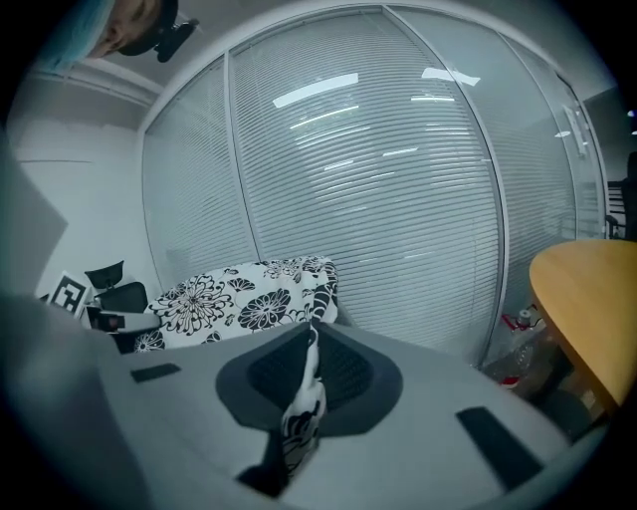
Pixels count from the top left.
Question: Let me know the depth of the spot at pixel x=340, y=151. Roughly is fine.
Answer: About 42 cm

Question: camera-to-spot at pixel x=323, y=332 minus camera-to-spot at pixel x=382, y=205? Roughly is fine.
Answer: About -35 cm

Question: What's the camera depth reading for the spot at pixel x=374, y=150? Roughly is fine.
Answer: About 40 cm

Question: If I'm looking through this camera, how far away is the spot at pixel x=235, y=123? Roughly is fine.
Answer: About 42 cm

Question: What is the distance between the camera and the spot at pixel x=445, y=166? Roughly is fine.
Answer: About 36 cm

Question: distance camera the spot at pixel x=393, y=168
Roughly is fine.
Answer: About 41 cm

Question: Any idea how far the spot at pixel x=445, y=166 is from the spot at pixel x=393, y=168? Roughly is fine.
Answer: About 18 cm

